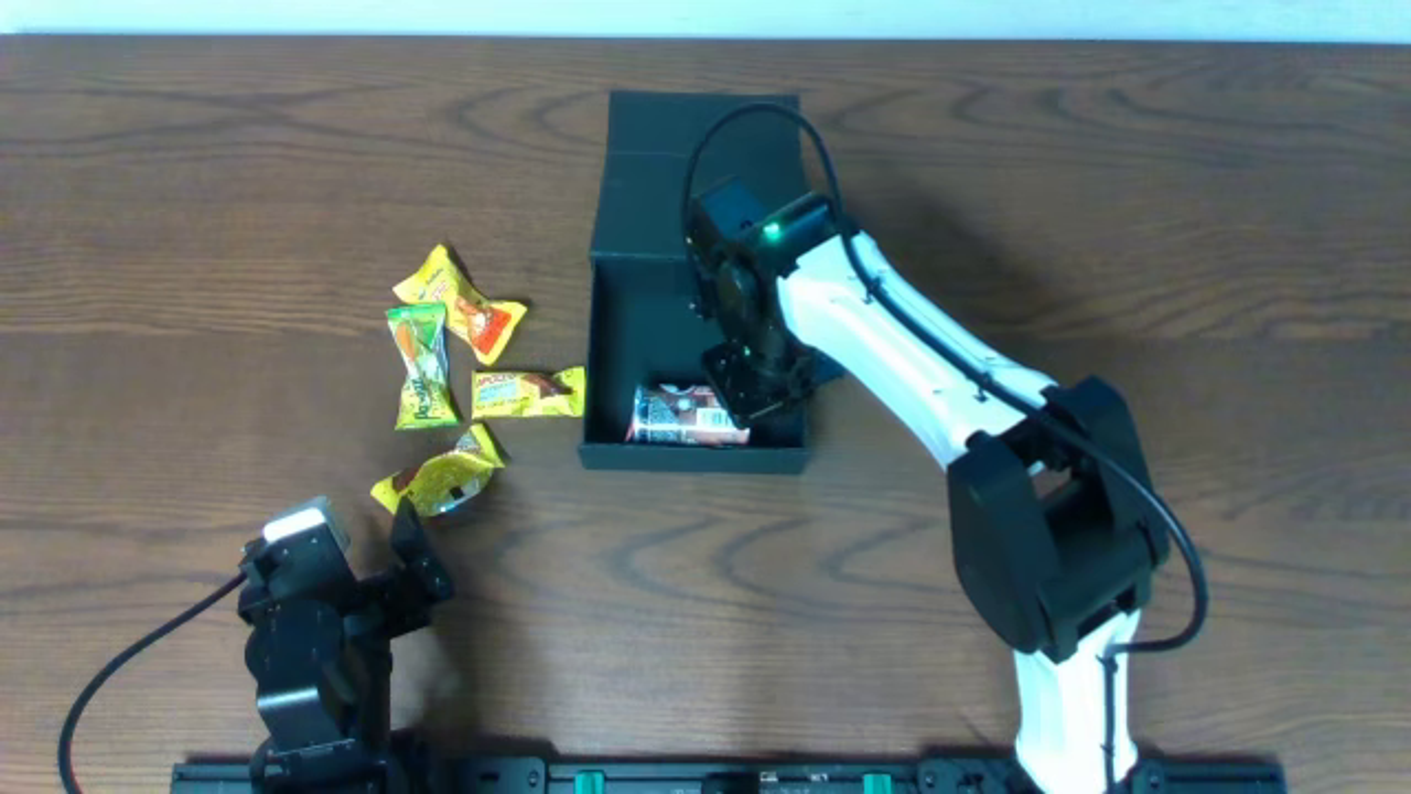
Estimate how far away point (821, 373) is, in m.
0.79
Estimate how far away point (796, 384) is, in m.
0.77
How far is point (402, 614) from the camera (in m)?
0.73
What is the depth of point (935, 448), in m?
0.54
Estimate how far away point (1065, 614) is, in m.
0.51
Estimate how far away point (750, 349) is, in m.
0.74
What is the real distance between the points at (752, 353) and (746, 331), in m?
0.02
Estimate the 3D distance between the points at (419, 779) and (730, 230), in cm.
43.4
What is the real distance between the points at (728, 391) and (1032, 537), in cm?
33.2
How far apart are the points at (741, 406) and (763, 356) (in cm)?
5.1
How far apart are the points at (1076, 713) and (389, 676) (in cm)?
44.0
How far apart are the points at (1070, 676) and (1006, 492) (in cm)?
14.5
